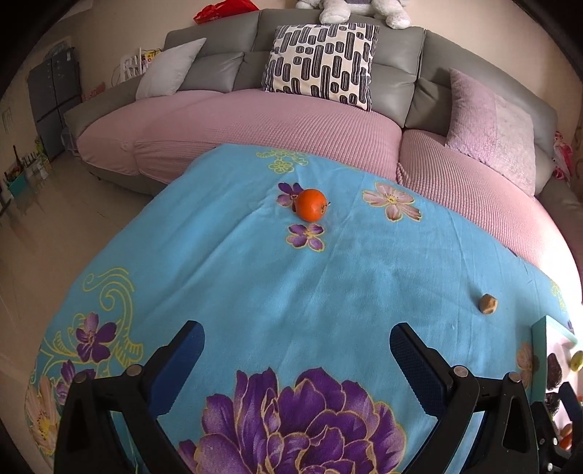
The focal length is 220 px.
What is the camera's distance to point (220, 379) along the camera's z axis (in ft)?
0.449

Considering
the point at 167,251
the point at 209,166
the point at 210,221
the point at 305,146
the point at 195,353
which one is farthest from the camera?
the point at 305,146

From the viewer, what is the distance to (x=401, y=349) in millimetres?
93

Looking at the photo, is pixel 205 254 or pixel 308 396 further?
pixel 205 254

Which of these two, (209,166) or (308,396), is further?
(209,166)

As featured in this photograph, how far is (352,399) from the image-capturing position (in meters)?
0.136

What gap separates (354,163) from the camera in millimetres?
383

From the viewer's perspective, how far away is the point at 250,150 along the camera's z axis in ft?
1.076

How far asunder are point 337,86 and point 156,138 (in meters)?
0.571

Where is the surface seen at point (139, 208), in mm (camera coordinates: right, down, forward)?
(-688, -218, 798)

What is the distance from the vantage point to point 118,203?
814 mm

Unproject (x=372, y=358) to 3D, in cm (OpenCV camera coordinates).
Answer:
(6.1, 8.1, 15.8)

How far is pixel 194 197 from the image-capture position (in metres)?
0.247

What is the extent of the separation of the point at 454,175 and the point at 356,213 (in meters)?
0.331

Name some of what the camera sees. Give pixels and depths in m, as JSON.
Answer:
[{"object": "blue floral cloth", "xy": [255, 284], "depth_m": 0.189}]

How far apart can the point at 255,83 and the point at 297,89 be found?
310mm

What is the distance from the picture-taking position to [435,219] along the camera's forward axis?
0.888 feet

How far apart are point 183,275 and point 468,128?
800 millimetres
